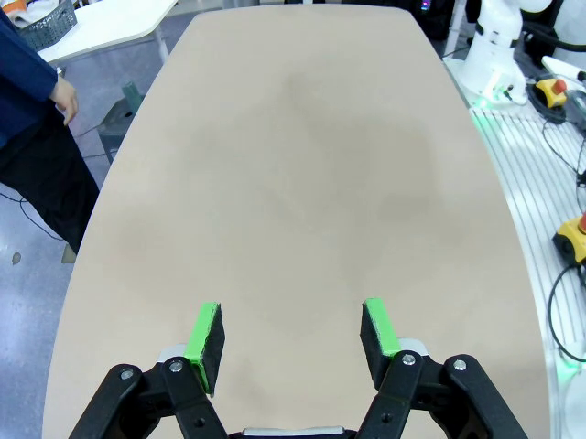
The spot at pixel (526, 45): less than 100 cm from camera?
No.
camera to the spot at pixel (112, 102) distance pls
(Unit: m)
2.064
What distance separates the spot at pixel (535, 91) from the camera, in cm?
74.0
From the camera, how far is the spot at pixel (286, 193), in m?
0.426
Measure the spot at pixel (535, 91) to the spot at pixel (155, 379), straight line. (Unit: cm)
110.2
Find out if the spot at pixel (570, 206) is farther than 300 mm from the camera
Yes.
